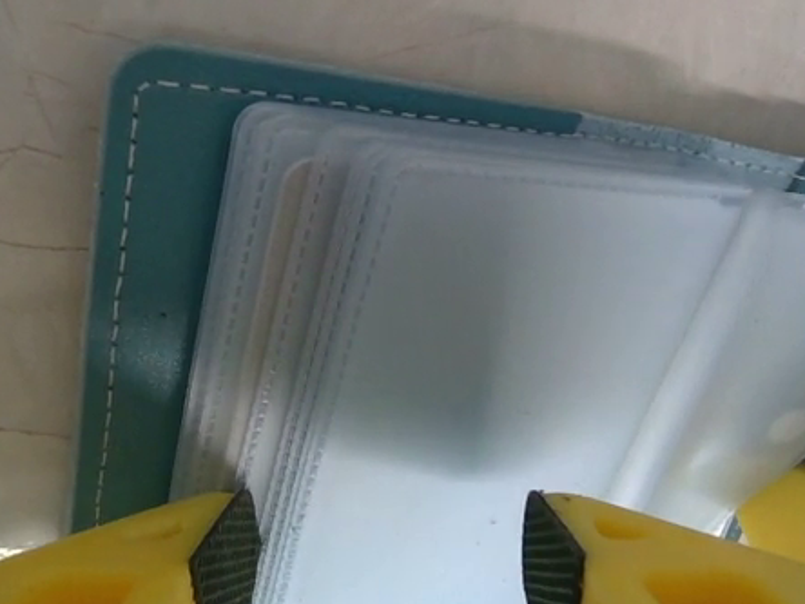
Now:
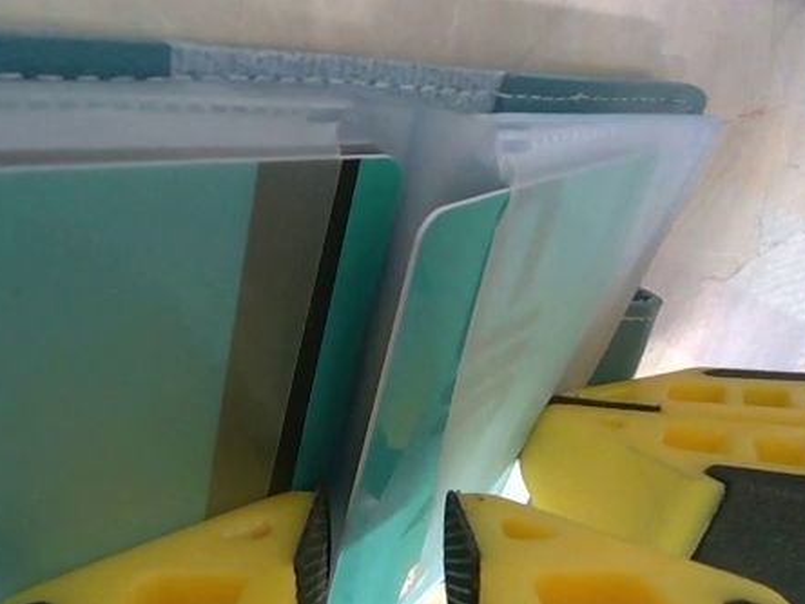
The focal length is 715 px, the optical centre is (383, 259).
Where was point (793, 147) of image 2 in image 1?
out of view
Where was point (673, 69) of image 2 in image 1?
out of view
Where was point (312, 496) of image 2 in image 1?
on the gripper
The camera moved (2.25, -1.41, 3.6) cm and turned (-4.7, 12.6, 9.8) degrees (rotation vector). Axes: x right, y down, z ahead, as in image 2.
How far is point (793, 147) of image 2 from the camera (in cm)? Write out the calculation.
Match in image 1: out of view, so can't triangulate
Depth ~ 19.0 cm
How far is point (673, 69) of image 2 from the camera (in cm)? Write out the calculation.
Match in image 1: out of view, so can't triangulate
Depth ~ 12.9 cm
